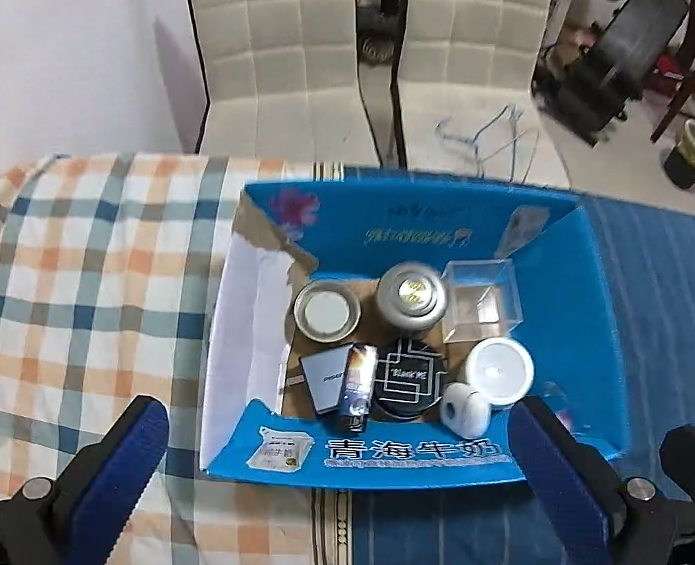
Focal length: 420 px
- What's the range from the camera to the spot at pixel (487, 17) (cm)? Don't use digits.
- eighty-five centimetres
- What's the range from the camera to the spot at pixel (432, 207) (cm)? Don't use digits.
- thirty-seven centimetres
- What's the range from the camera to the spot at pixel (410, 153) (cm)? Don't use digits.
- eighty-nine centimetres
